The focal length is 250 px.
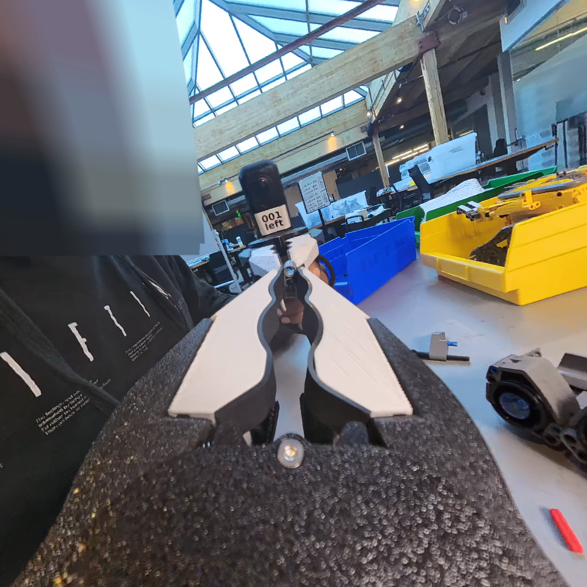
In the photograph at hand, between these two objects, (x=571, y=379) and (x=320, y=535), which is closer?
(x=320, y=535)

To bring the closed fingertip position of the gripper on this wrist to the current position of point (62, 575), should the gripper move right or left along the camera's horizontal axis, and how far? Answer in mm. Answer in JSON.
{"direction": "left", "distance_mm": 35}

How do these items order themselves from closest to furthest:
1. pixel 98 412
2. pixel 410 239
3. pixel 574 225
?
pixel 98 412
pixel 574 225
pixel 410 239

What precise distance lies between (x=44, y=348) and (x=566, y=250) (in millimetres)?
492

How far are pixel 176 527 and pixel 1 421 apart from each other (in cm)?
19.4

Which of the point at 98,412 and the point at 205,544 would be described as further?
the point at 98,412

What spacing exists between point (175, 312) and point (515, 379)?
0.336 meters

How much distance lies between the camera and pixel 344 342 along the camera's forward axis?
8.4cm

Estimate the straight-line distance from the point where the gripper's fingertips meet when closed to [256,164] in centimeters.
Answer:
17.3

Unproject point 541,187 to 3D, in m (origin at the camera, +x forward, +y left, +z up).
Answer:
(0.303, -0.305, 0.131)

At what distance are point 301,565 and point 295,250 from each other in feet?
0.561

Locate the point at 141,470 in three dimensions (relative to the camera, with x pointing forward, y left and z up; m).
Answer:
(0.052, 0.032, -0.037)

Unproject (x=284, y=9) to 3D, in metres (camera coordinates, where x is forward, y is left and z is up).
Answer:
(4.515, 0.160, 5.209)

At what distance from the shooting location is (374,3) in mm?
3727

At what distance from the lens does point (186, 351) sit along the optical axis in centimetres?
8.0

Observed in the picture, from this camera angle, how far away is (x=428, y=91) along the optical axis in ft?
14.660

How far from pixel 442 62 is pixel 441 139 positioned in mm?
1794

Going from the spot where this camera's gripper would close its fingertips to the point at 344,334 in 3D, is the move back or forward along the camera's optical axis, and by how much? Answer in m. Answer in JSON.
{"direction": "back", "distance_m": 0.065}

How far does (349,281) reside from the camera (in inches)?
17.56

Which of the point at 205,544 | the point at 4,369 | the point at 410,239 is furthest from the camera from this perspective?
the point at 410,239

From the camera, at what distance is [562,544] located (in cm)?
11.6

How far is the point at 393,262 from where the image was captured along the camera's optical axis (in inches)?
21.33

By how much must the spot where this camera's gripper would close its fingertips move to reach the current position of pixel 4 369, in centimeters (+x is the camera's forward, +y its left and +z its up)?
(0.6, 18.6, -6.3)

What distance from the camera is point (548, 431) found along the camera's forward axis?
148 mm

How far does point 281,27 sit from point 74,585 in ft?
23.220

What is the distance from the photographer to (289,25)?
4.779 m

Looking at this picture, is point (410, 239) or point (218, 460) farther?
point (410, 239)
